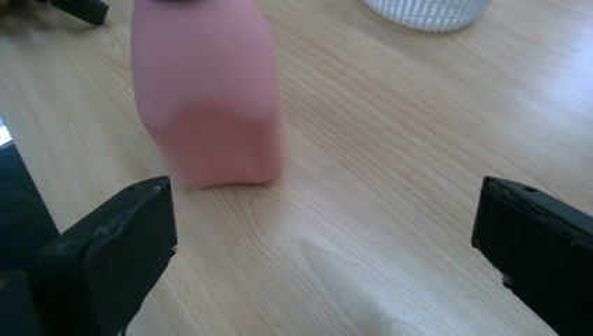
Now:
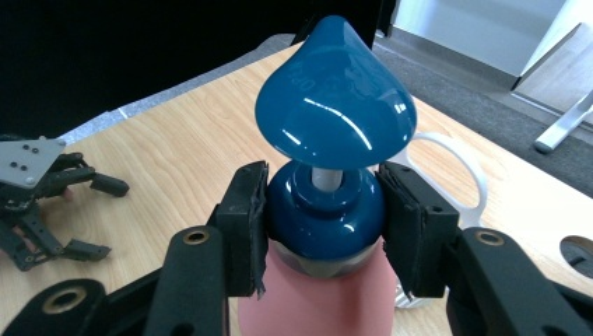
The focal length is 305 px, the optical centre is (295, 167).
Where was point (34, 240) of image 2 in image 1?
out of view
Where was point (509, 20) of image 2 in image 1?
out of view
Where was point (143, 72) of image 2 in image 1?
out of view
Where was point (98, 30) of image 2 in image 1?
out of view
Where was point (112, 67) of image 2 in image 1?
out of view
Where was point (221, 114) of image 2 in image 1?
out of view
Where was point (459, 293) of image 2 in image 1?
on the gripper
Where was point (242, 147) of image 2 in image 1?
out of view
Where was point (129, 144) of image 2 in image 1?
out of view
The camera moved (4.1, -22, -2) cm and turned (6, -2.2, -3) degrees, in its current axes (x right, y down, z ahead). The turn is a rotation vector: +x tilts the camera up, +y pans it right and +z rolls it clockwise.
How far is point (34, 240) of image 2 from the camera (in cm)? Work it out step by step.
In image 1: out of view, so can't triangulate
Depth: about 29.6 cm
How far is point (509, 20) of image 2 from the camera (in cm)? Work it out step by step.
In image 1: out of view, so can't triangulate
Depth: about 133.5 cm
